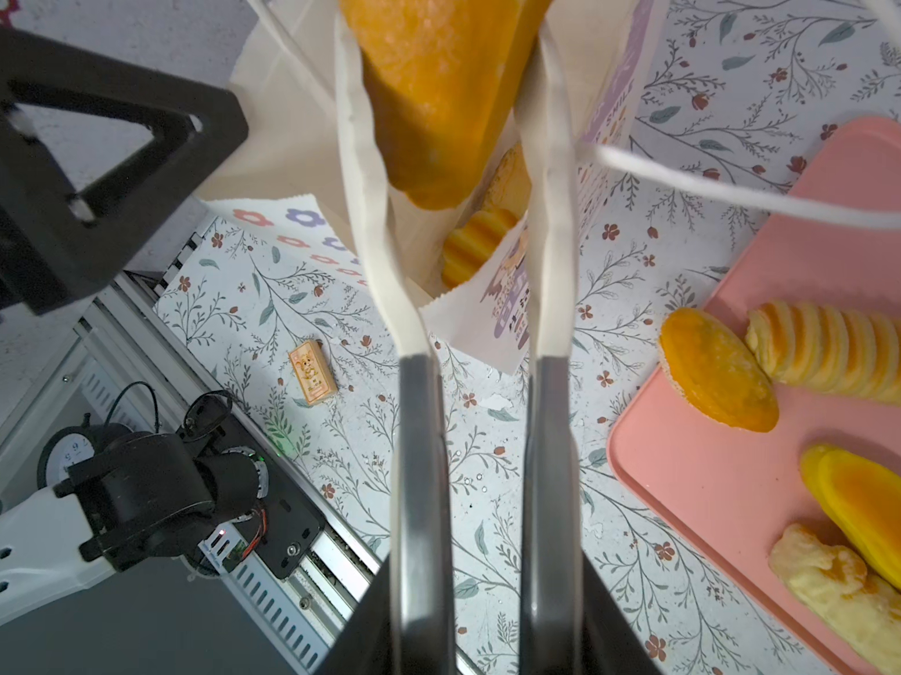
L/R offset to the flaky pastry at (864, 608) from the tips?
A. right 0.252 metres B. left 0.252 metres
A
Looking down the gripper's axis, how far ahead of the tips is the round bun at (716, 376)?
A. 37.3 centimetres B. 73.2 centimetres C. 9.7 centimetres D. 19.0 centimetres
D
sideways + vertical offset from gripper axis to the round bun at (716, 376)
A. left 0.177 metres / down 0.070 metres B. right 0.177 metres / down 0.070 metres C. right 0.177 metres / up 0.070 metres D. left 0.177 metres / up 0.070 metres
B
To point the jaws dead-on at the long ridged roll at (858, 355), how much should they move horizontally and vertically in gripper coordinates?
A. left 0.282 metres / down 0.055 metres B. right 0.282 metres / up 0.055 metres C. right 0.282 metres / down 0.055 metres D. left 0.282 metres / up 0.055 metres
C
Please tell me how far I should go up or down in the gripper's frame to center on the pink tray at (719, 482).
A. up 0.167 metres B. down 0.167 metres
B
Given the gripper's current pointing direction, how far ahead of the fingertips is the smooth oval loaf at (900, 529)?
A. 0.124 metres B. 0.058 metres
A
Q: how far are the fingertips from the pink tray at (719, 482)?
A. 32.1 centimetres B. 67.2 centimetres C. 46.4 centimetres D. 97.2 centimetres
A
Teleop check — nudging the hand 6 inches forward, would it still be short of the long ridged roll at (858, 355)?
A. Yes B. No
A
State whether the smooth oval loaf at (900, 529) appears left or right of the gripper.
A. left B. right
B
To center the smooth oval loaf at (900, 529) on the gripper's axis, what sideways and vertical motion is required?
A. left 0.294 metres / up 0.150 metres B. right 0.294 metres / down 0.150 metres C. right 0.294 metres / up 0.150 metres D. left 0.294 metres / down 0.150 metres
B
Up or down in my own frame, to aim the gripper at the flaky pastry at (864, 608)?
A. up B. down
B
